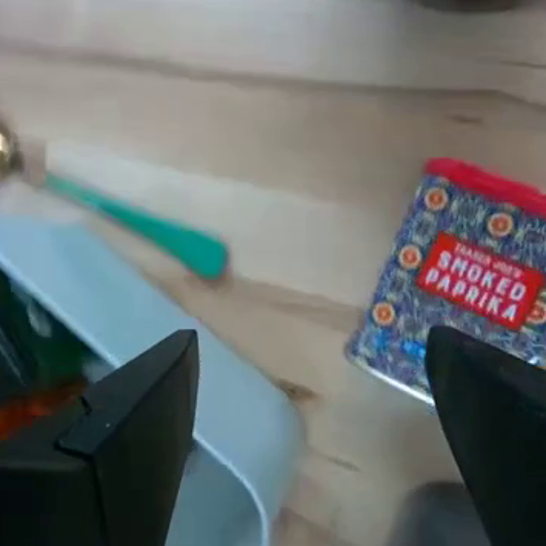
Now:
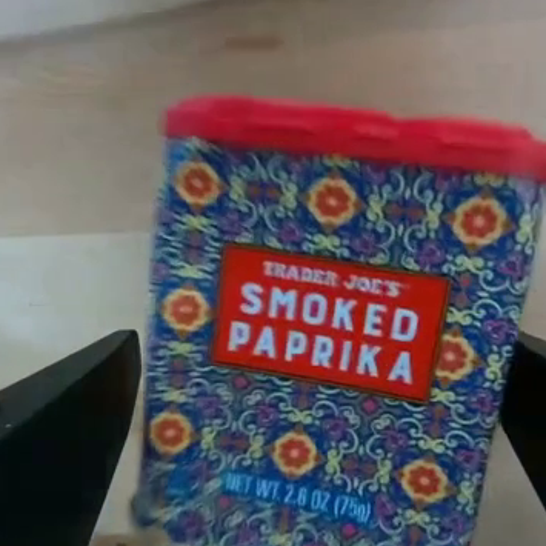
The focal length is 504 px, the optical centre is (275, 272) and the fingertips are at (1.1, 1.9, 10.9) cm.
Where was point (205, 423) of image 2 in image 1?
[402, 314]
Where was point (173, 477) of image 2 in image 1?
[378, 335]
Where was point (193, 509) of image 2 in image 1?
[383, 354]
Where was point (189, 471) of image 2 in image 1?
[387, 335]
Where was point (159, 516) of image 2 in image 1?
[365, 352]
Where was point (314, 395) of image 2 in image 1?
[461, 314]
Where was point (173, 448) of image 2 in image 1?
[383, 321]
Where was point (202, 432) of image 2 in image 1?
[399, 318]
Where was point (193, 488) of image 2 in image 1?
[386, 343]
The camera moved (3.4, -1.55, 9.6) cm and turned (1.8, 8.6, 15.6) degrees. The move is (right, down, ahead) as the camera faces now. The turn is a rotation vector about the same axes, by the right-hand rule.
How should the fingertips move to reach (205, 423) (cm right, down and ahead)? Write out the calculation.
Match in image 1: (402, 314)
Lens distortion: small
With the camera's turn undone = (402, 314) rotated by (-1.8, -8.6, -15.6) degrees = (333, 304)
Parallax in x = 333 - 205 = 128 px
Pixels from centre = 333 - 275 = 58 px
Depth = (focal length * move right - pixels from centre * move ahead) / parallax = (504 * 3.4 - 58 * 9.6) / 128 = (1713.6 - 556.8) / 128 = 1156.8 / 128 = 9.0 cm
Right of the camera = (x - centre x) * depth / focal length = (205 - 275) * 9.0 / 504 = -1.2 cm
Down from the camera = (y - centre y) * depth / focal length = (423 - 272) * 9.0 / 504 = 2.7 cm
From the fingertips = (right, down, depth) - fingertips = (-1.2, 2.7, 9.0) - (1.1, 1.9, 10.9) = (-2.3, 0.8, -1.9) cm
Between the fingers? maybe
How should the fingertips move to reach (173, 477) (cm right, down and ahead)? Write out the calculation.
Match in image 1: (378, 335)
Lens distortion: small
With the camera's turn undone = (378, 335) rotated by (-1.8, -8.6, -15.6) degrees = (317, 330)
Parallax in y = 330 - 477 = -147 px
Pixels from centre = 330 - 272 = 58 px
Depth = (focal length * move down - pixels from centre * move ahead) / parallax = (504 * (-1.55) - 58 * 9.6) / (-147) = (-781.2 - 556.8) / (-147) = -1338 / (-147) = 9.1 cm
Right of the camera = (x - centre x) * depth / focal length = (173 - 275) * 9.1 / 504 = -1.8 cm
Down from the camera = (y - centre y) * depth / focal length = (477 - 272) * 9.1 / 504 = 3.7 cm
From the fingertips = (right, down, depth) - fingertips = (-1.8, 3.7, 9.1) - (1.1, 1.9, 10.9) = (-2.9, 1.8, -1.8) cm
Between the fingers? maybe
